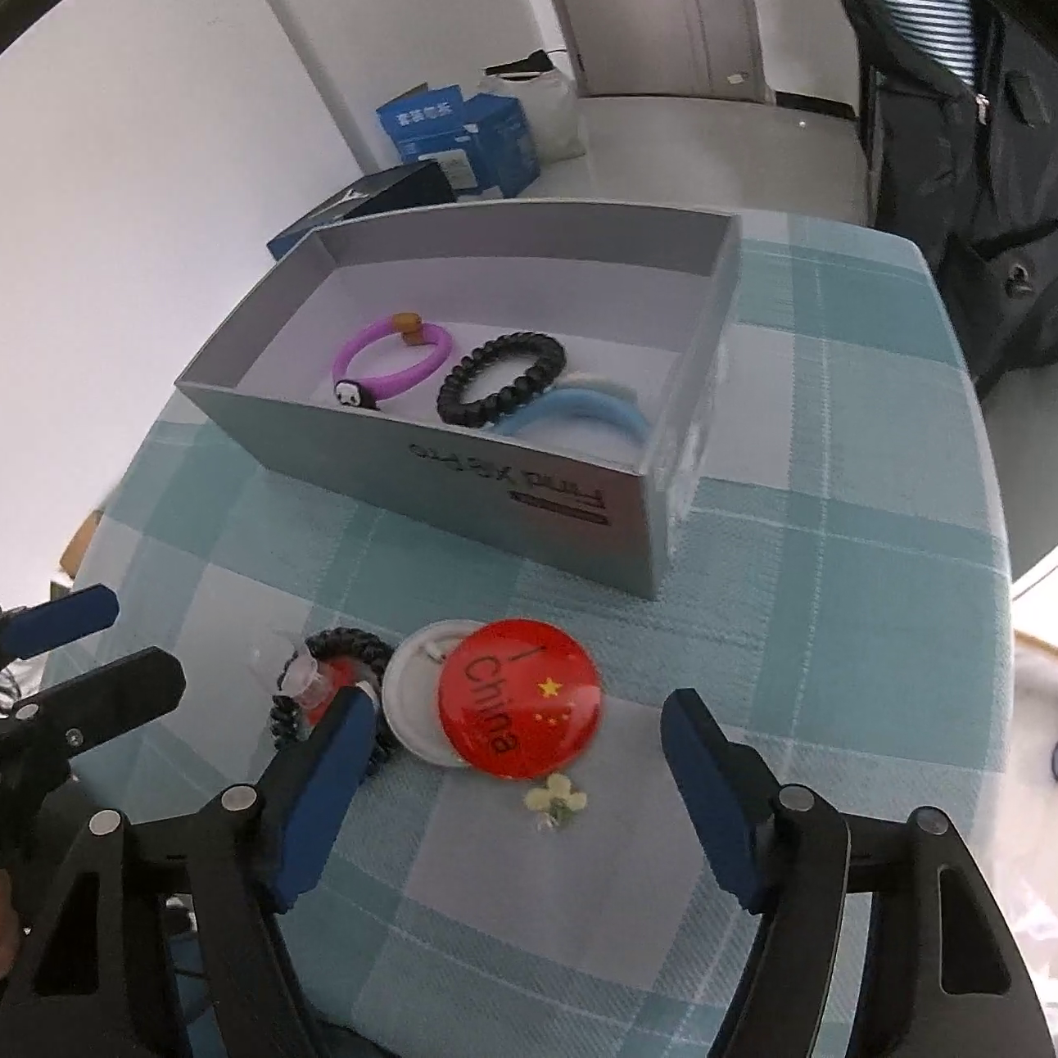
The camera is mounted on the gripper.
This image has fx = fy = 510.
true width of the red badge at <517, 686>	4cm
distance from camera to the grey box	15cm
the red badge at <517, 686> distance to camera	12cm
